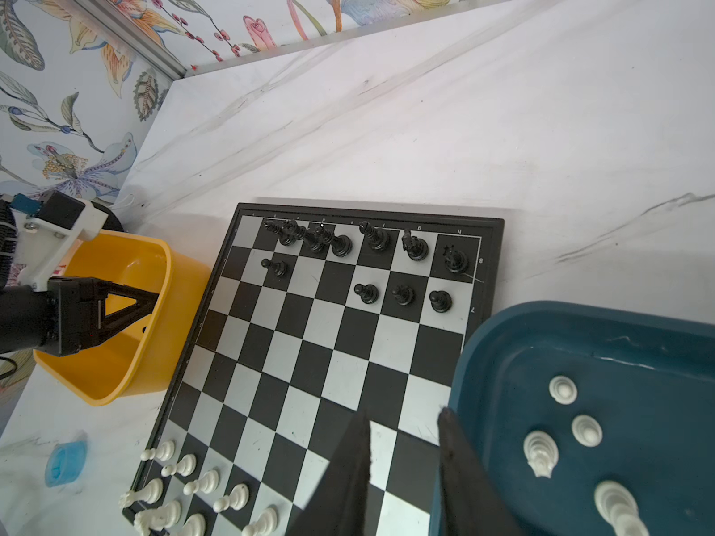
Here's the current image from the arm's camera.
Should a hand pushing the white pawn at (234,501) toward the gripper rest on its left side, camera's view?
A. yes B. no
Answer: A
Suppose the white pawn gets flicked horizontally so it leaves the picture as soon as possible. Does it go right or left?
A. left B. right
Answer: A
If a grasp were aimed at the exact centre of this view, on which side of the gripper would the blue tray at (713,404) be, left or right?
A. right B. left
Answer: A
